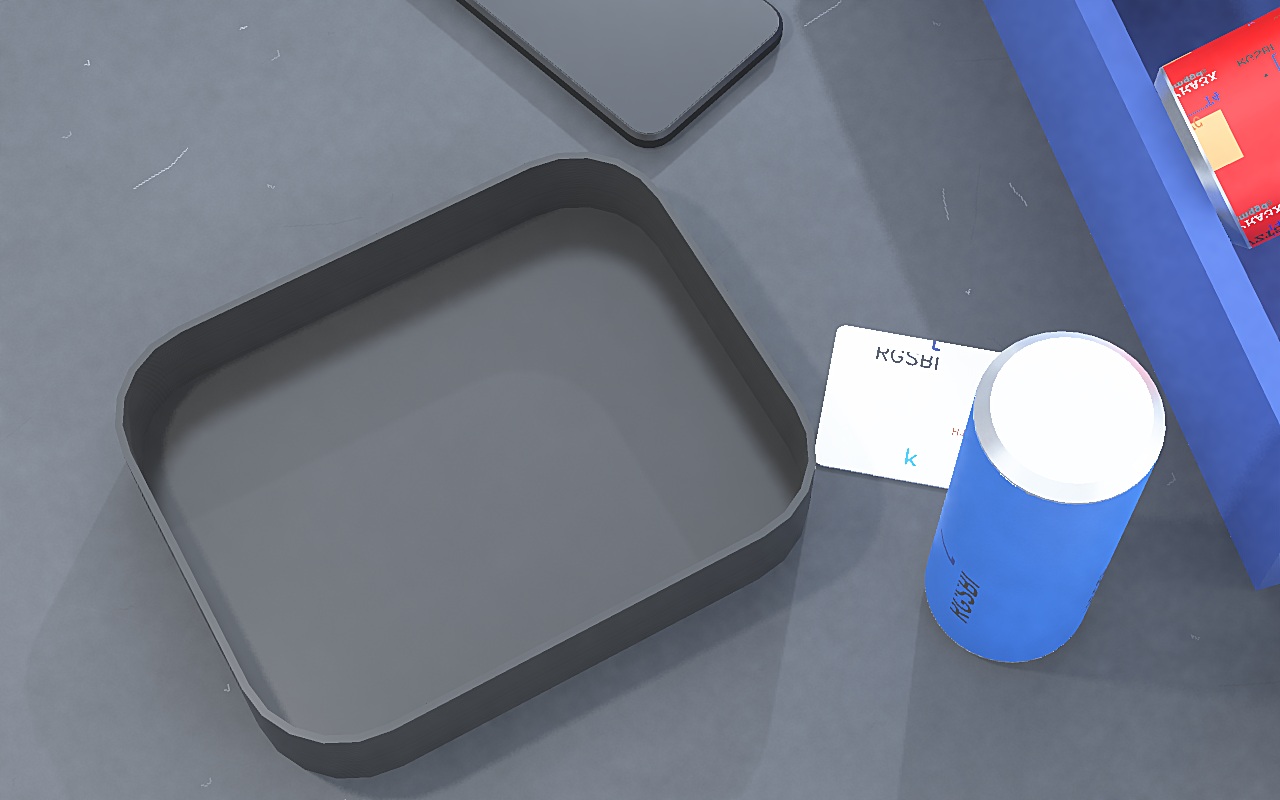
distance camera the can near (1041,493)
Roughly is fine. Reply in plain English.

The can near (1041,493) has a depth from the camera of 25 inches.

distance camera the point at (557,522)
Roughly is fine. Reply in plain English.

The point at (557,522) has a depth from the camera of 30 inches.

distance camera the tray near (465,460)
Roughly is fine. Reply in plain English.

The tray near (465,460) has a depth from the camera of 31 inches.

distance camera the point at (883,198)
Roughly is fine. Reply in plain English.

The point at (883,198) has a depth from the camera of 33 inches.

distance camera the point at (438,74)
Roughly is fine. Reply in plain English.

The point at (438,74) has a depth from the camera of 34 inches.

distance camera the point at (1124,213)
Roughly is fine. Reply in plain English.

The point at (1124,213) has a depth from the camera of 31 inches.

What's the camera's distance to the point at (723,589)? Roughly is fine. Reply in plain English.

The depth of the point at (723,589) is 30 inches.

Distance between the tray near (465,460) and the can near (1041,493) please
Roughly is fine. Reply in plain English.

From the tray near (465,460) to the can near (1041,493) it is 9 inches.

